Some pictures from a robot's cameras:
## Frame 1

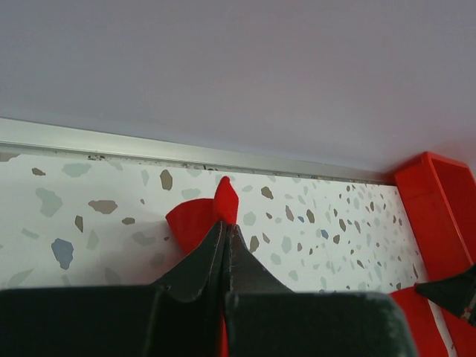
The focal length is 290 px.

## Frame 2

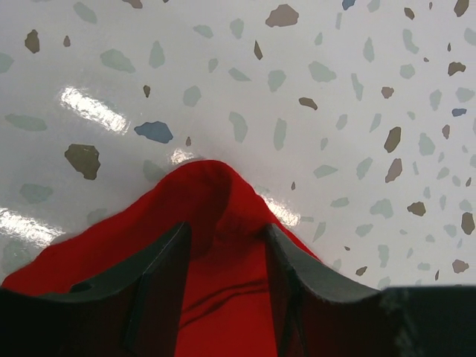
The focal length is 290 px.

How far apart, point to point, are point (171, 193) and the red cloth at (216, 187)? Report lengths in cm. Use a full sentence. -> Taking depth into account, point (171, 193) and the red cloth at (216, 187) are 2.4 centimeters apart.
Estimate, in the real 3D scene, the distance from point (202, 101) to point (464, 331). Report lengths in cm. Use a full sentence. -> Measured point to point, point (202, 101) and point (464, 331) are 15.3 centimeters apart.
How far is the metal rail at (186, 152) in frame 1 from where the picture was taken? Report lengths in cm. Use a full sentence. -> The range from the camera to the metal rail at (186, 152) in frame 1 is 31.8 centimeters.
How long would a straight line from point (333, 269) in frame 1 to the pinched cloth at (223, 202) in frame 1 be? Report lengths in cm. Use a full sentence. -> A string stretched from point (333, 269) in frame 1 to the pinched cloth at (223, 202) in frame 1 would measure 27.7 centimeters.
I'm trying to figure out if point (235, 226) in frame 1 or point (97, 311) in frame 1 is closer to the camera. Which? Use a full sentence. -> Checking point (235, 226) in frame 1 against point (97, 311) in frame 1, the one with less depth is point (97, 311) in frame 1.
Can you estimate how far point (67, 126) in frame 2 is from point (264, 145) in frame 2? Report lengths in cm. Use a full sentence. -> The estimated distance from point (67, 126) in frame 2 to point (264, 145) in frame 2 is 10.6 centimeters.
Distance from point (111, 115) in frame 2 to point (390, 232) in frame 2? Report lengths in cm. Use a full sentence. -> As the crow flies, point (390, 232) in frame 2 to point (111, 115) in frame 2 is 20.6 centimeters.
